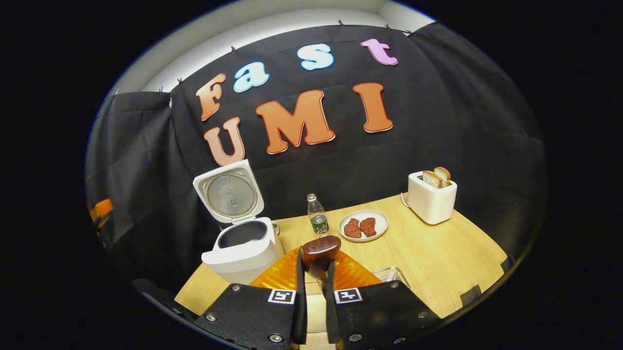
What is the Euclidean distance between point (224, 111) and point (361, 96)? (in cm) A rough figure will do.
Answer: about 77 cm
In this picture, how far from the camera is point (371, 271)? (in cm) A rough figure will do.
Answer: about 34 cm
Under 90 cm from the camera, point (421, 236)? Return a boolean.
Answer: true
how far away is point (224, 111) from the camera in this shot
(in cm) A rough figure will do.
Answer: about 72 cm
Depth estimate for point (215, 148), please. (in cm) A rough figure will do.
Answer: about 81 cm
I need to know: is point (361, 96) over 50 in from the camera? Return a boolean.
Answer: false
